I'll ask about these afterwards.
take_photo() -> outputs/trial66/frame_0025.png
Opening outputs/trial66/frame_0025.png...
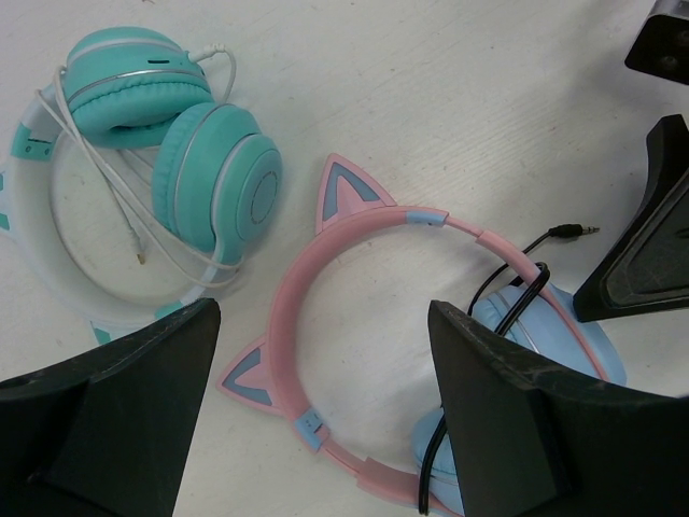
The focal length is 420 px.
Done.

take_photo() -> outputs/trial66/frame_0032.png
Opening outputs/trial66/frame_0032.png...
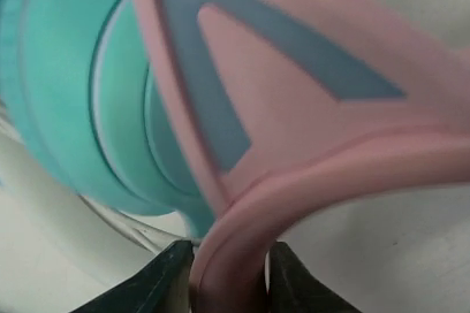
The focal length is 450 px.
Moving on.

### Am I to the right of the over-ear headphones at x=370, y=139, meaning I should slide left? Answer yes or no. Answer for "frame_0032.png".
No.

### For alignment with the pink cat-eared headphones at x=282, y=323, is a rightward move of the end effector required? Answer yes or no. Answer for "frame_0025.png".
No.

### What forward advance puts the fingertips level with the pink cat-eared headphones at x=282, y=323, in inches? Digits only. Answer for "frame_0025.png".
2.4

